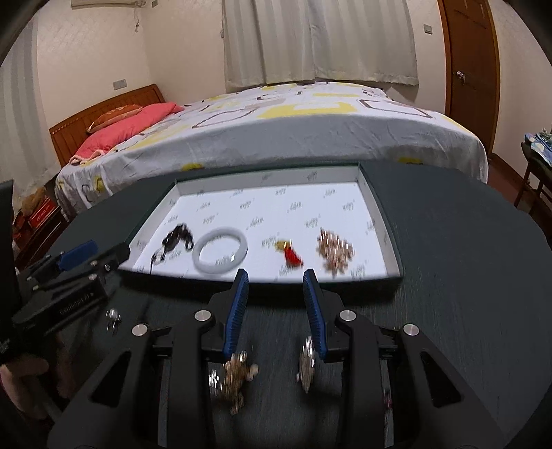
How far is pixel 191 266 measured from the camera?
23.7 cm

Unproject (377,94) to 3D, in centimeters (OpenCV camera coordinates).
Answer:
(62.6, -79.0, 102.7)

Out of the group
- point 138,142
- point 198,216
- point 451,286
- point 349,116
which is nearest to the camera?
point 451,286

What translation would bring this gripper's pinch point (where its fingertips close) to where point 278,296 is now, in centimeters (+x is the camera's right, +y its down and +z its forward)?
(0.1, 2.8, 5.0)

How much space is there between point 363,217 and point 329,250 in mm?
81

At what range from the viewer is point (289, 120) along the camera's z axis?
456mm

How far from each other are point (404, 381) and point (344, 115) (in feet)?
1.606

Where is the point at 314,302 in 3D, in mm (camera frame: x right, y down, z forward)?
(17, 36, 90)

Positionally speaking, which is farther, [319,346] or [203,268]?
[203,268]

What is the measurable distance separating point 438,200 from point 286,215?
25.4 centimetres

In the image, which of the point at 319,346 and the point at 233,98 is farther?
the point at 233,98

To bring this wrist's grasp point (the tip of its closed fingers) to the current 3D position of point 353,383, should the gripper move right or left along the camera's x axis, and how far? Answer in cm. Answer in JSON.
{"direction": "right", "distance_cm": 2.1}

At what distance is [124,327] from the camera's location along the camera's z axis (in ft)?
0.578

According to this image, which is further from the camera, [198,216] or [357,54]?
[357,54]

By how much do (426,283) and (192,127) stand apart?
2.487 ft

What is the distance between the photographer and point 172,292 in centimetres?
21.1

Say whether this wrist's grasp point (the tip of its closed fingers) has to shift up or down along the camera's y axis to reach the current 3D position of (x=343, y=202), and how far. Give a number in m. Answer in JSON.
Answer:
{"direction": "up", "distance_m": 0.065}

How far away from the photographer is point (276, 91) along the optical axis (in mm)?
1203

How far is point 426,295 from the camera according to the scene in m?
0.161

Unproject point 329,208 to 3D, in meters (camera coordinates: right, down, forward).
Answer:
(0.072, -0.019, 0.283)

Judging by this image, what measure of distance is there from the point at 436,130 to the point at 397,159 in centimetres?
13.7

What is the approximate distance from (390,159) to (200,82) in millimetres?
1994

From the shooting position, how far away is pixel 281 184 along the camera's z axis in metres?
0.342

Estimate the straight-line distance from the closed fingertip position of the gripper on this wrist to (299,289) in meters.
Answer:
0.047

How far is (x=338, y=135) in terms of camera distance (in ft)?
1.445

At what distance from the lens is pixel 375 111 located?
0.444 meters

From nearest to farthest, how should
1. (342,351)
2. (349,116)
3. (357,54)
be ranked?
1. (342,351)
2. (349,116)
3. (357,54)
